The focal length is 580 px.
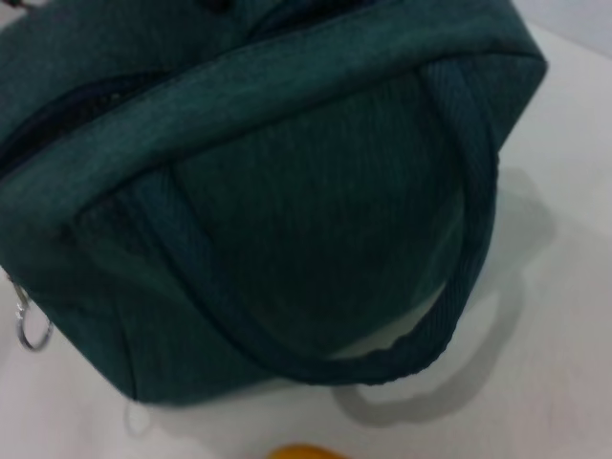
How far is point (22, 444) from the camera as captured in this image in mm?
316

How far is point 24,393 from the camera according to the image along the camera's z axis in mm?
337

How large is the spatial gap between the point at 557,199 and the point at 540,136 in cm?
7.1

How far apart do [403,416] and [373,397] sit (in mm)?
18

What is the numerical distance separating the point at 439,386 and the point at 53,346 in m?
0.230

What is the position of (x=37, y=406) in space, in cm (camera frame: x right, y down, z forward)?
(-15.5, 9.9, 33.1)

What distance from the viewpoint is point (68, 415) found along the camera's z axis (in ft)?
1.063

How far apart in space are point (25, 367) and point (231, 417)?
13.6 centimetres

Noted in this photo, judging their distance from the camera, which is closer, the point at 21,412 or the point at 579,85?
the point at 21,412

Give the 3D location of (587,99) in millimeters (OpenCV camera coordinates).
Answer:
(207, -99, 439)

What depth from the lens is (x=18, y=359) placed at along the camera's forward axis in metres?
0.353

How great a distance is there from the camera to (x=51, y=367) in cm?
34.6

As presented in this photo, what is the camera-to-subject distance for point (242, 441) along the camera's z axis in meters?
0.299

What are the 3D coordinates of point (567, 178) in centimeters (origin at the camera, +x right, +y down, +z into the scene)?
(17.1, -3.6, 39.0)

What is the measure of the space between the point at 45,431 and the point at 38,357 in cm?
5.1

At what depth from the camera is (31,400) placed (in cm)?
33.4

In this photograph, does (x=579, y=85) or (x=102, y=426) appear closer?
(x=102, y=426)

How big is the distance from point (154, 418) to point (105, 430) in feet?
0.088

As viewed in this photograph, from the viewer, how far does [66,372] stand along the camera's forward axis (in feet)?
1.124

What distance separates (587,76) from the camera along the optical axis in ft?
1.494

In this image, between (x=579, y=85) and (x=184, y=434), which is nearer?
(x=184, y=434)
